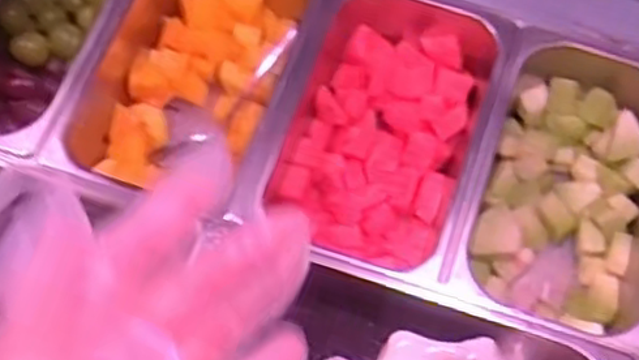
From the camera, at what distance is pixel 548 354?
0.61m

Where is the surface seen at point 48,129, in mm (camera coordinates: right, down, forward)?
(-215, -40, 669)

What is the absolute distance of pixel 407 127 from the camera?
712 millimetres

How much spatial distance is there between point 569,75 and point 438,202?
0.536 ft

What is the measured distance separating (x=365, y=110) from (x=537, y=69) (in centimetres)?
15.7

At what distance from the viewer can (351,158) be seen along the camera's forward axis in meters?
0.71

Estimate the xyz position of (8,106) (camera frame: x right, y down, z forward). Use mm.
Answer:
(-274, -65, 742)

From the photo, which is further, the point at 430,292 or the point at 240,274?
the point at 430,292

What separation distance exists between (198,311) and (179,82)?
46.2 cm

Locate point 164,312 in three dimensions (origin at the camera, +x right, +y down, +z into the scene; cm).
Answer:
(-5.7, 4.9, 30.8)

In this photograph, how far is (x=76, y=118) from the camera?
0.68 m

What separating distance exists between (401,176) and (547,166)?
0.412 feet

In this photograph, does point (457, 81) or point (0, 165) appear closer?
point (0, 165)

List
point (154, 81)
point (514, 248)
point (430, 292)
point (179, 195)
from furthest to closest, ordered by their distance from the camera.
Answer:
point (154, 81)
point (514, 248)
point (430, 292)
point (179, 195)

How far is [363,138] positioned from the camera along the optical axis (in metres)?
0.72

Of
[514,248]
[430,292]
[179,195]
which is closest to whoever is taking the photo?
[179,195]

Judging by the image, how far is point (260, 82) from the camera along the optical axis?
0.71 m

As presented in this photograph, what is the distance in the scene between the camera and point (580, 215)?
2.232 ft

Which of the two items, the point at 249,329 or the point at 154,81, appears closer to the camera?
the point at 249,329

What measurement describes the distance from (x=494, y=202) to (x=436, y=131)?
0.08 meters

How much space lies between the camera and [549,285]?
686 mm

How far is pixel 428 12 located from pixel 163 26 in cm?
23.9

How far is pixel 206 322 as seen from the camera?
1.050ft
